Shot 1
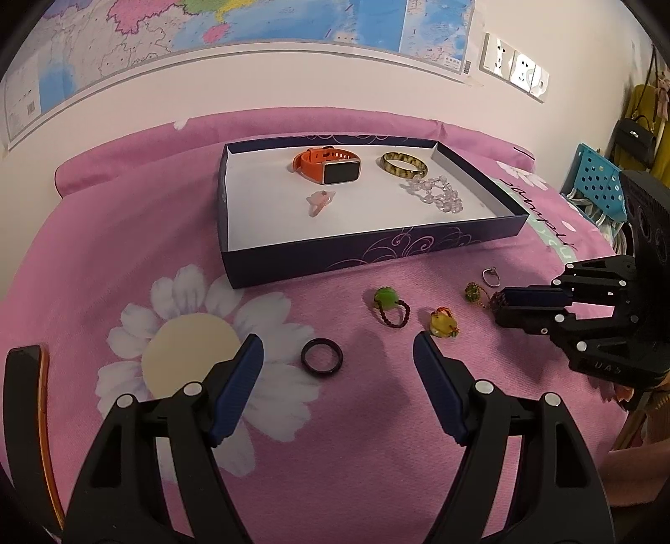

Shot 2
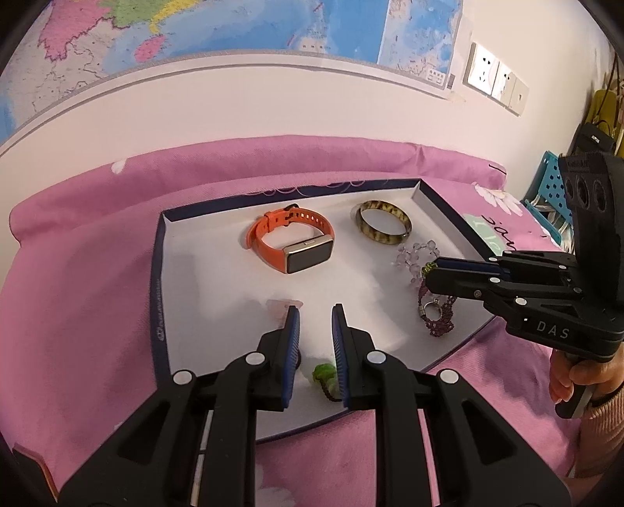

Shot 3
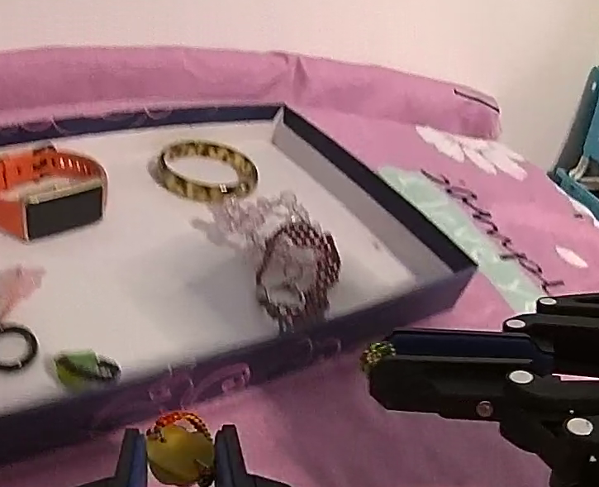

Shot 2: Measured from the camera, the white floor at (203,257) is 184 millimetres away.
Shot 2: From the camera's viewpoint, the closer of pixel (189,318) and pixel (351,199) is pixel (189,318).
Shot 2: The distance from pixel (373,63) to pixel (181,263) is 321 millimetres.
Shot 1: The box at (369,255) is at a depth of 175 millimetres.
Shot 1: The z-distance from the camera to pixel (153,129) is 267 millimetres.
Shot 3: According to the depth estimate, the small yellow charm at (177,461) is 109 millimetres from the camera.
